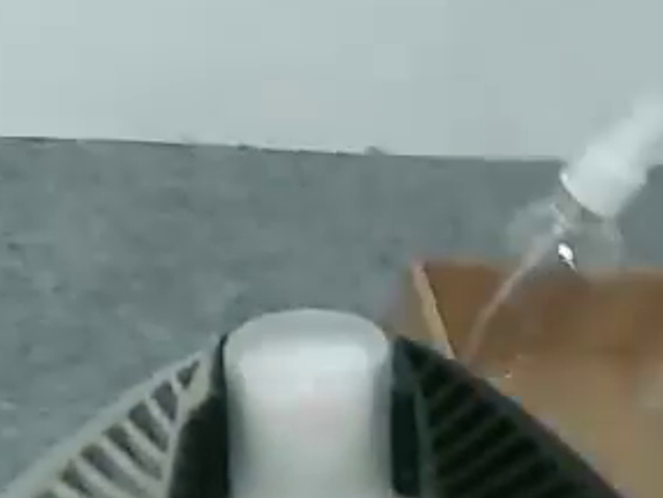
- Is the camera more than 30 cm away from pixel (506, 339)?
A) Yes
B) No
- A
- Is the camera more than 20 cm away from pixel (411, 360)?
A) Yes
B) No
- B
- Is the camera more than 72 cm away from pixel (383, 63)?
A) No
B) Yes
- A
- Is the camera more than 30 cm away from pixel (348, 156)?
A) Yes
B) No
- A
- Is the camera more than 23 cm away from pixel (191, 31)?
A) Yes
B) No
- A
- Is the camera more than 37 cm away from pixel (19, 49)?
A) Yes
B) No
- A
